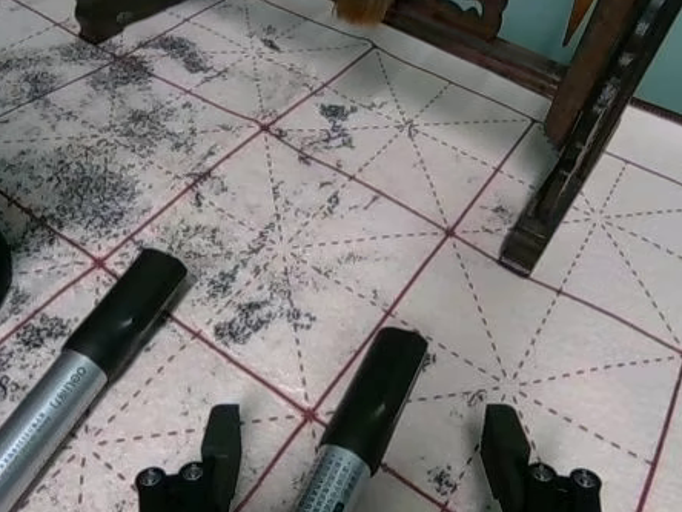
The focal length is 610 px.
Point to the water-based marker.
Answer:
(363,425)

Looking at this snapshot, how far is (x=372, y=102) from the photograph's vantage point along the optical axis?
0.311 meters

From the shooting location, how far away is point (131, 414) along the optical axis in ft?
0.645

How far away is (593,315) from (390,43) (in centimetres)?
19.7

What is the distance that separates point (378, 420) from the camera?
0.185 m

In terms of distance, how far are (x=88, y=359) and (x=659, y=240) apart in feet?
0.772

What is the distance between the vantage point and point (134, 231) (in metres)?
0.243

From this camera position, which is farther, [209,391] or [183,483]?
[209,391]

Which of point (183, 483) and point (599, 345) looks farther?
point (599, 345)

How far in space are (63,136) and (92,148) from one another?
0.017 metres

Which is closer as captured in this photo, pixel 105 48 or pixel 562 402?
pixel 562 402

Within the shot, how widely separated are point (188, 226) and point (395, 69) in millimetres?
156

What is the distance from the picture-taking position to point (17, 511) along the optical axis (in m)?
0.175

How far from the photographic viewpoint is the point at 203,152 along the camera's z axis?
274 millimetres

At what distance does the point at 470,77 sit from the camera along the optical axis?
0.333 metres

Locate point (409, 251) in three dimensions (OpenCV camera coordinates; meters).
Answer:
(0.028, -0.002, 0.249)

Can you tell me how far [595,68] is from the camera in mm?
217

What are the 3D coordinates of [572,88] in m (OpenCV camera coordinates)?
(0.089, -0.065, 0.229)
